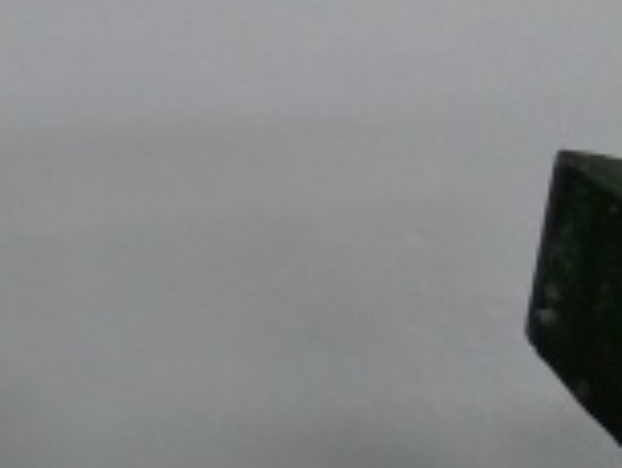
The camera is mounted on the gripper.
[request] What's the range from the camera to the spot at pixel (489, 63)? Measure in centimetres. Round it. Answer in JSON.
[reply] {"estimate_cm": 21}
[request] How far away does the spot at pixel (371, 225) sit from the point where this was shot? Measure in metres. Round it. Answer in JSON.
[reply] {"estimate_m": 0.19}
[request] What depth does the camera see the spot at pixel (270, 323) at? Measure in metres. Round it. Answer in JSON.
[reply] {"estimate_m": 0.17}
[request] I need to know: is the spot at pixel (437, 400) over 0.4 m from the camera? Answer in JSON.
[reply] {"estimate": false}
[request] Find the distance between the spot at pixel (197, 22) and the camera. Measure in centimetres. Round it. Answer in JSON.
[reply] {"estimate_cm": 21}
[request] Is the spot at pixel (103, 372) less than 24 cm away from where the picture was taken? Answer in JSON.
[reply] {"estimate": true}
